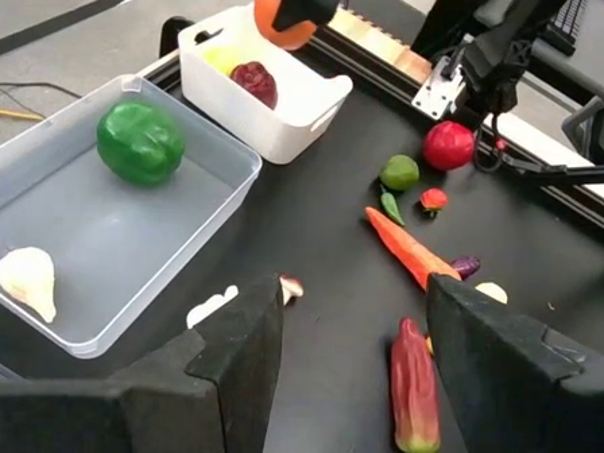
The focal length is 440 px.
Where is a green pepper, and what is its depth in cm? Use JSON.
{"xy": [140, 138], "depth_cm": 43.4}
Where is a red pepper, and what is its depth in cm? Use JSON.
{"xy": [413, 398], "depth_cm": 40.7}
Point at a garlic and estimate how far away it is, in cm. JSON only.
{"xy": [23, 268], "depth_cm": 36.1}
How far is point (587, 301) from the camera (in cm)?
59.4
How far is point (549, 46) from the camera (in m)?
0.866
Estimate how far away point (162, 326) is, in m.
0.407
